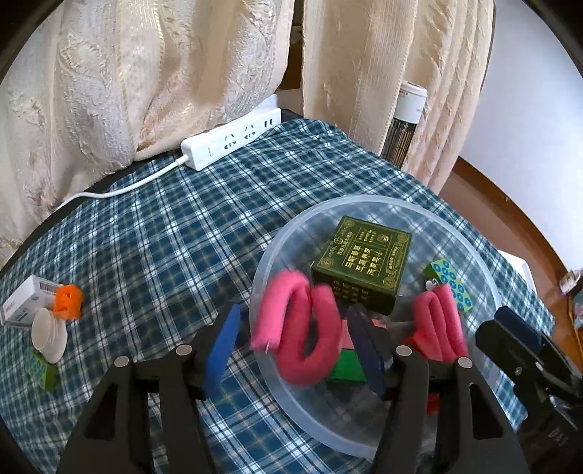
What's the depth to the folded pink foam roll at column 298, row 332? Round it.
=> Around 13 centimeters.
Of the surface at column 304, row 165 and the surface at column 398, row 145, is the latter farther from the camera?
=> Yes
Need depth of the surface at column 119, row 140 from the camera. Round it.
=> 22 centimeters, roughly.
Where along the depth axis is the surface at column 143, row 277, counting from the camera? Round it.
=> Close to 18 centimeters.
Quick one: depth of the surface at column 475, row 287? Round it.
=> Its depth is about 18 centimeters.
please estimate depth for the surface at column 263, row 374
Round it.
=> Estimated at 11 centimeters.
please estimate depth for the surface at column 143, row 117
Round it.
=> 24 centimeters from the camera.
